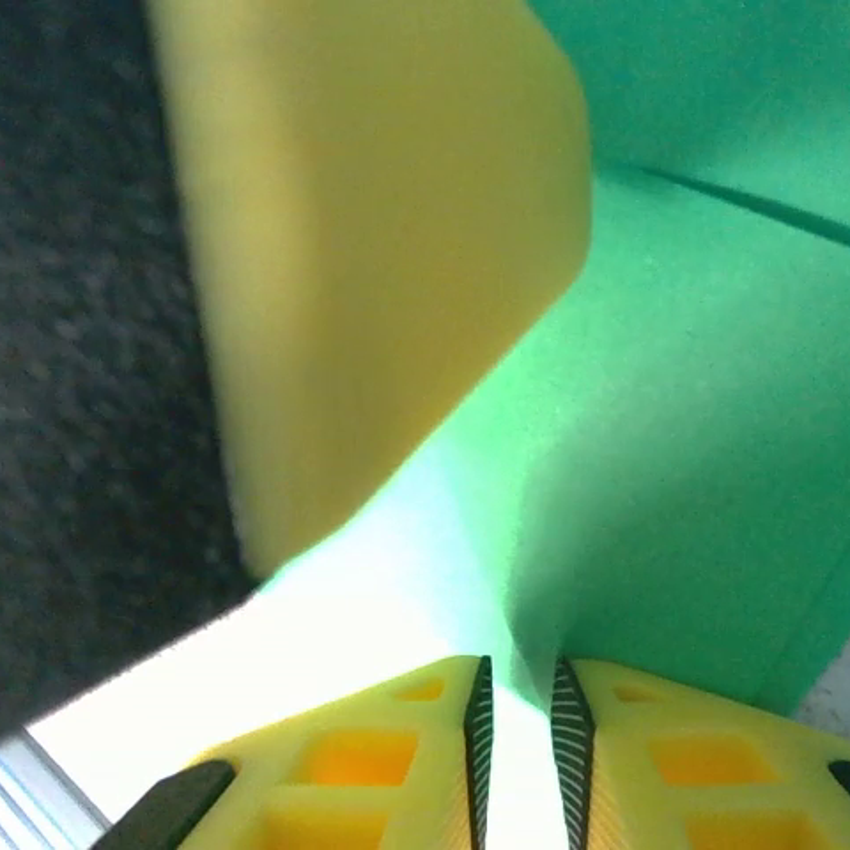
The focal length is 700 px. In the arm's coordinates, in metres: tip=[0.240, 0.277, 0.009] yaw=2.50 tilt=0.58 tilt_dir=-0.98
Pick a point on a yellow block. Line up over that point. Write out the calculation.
Yellow block: at (383, 154)
Where the gripper would land: (536, 680)
Gap right in the image: about 0.020 m (measured parallel to the ground, though from here the point appears left of the landing spot)
Gap up in the image: about 0.062 m
Image right, in the arm's axes = (cos(yaw), sin(yaw)) = (cos(2.50), sin(2.50)) = (-0.801, 0.598)
Image up, in the arm's axes = (-sin(yaw), cos(yaw)) = (-0.598, -0.801)
Move = gap right * image right + gap up * image up = 0.020 * (-0.801, 0.598) + 0.062 * (-0.598, -0.801) = (-0.053, -0.038) m
Target = tip + move = (0.240, 0.277) + (-0.053, -0.038) = (0.187, 0.239) m
Length of the move = sqrt((-0.053)^2 + (-0.038)^2) = 0.065 m
Lined up before the move (within 0.02 m)? 0.065 >= 0.02, so no
